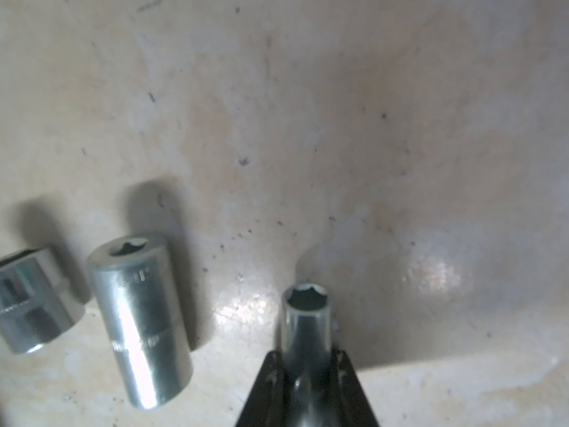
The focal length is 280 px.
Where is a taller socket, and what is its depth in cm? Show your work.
Pixel: (138, 321)
Opposite edges: (122, 236), (160, 406)
Span in the image = sqrt((160 - 122)^2 + (406 - 236)^2) = 174 px
Actual span: about 4.9 cm
Depth = focal length * actual span / span in the image = 280 * 4.9 / 174 = 7.9 cm
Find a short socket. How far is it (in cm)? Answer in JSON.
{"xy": [27, 300], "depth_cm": 8.2}
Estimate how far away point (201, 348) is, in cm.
10.1
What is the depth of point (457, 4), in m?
0.063
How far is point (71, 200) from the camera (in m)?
0.089
